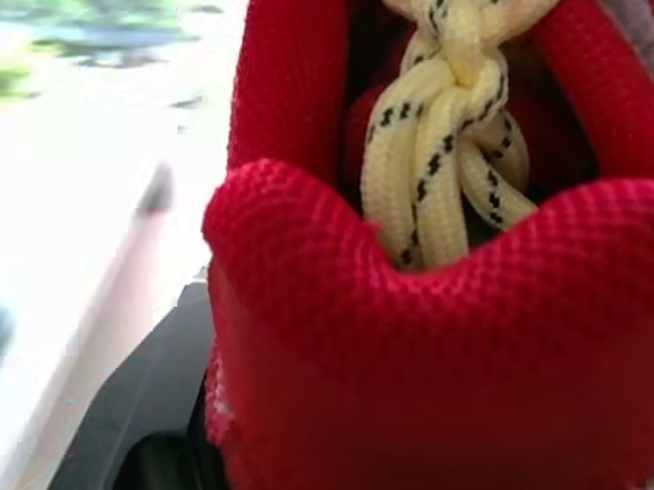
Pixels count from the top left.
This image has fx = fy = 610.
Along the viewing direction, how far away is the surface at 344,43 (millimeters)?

It's roughly 65 millimeters from the lens.

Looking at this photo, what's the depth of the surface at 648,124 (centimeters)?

5.8 centimeters, roughly.

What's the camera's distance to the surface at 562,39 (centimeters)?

Maybe 6.0 centimeters.

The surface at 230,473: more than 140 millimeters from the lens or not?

Nope

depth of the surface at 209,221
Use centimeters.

It's about 5.9 centimeters away.

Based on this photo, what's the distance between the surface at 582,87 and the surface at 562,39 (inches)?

Looks like 0.2 inches.

